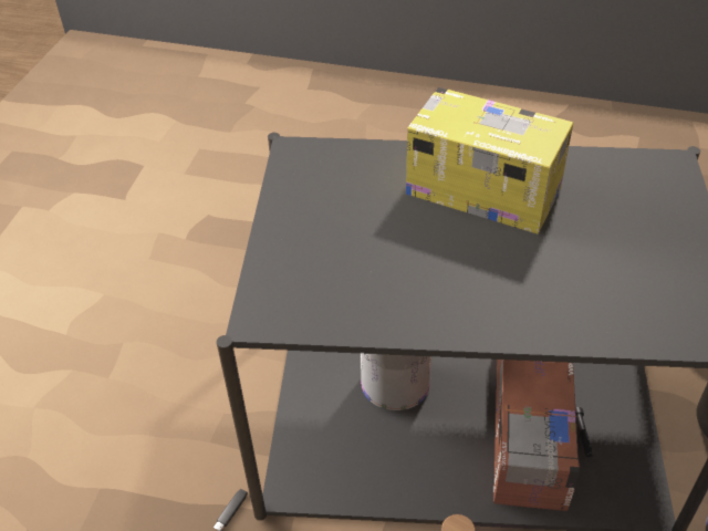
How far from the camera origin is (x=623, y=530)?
0.796m

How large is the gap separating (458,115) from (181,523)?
46.5 cm

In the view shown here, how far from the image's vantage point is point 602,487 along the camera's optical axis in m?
0.826

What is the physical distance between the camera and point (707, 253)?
27.15 inches

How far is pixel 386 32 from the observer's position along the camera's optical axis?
4.326ft

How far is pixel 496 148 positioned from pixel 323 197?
162mm

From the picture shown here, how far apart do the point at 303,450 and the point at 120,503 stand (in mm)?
185

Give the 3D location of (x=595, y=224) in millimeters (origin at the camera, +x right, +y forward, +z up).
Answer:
(206, 718, 35)

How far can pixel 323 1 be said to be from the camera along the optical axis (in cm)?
131.0

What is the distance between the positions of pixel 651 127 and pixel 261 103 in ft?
1.932

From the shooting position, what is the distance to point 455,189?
2.361ft

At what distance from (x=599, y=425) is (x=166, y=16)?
3.164ft

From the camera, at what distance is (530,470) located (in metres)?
0.767

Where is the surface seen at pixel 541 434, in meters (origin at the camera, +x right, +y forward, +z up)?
(0.175, 0.788, -0.158)

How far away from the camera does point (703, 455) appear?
85.7 centimetres

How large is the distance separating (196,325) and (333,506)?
0.291 meters

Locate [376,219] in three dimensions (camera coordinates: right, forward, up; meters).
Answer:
(0.020, 0.728, 0.039)

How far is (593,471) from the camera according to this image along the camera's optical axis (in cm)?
83.9
